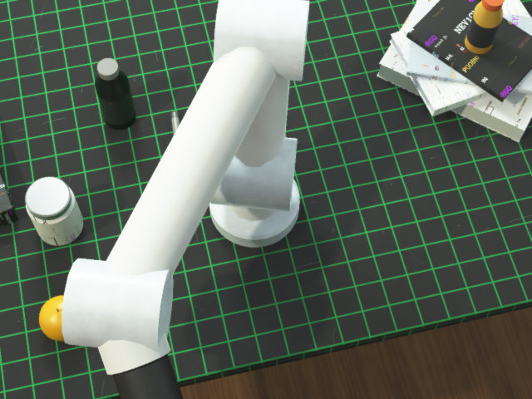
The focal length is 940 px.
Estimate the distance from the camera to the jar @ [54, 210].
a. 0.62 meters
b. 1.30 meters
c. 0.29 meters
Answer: b.
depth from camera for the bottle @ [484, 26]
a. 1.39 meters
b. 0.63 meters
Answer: a.
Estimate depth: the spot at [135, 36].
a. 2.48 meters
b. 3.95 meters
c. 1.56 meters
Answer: c.
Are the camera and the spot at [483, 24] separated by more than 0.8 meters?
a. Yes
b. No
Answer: a.
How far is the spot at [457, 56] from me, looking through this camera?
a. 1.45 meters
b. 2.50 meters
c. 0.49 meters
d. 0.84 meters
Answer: a.
